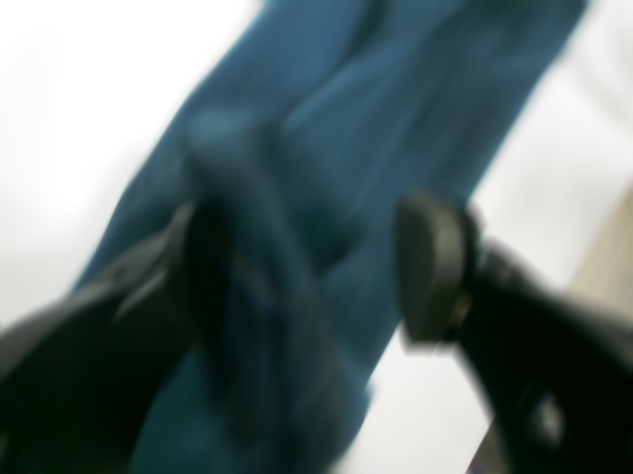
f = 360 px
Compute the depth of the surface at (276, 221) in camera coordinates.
17.5 cm
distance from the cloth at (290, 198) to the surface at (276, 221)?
1.4 cm
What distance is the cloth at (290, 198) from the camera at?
17.9 cm
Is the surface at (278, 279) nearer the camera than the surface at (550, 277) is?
yes
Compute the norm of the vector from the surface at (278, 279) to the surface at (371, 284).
4.9 cm
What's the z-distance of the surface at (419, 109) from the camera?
19.9 cm
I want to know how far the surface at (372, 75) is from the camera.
19.2 cm
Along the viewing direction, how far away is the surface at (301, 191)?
18.2 cm
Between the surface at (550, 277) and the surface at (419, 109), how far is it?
12.8 cm
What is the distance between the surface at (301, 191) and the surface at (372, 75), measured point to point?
7.5 cm
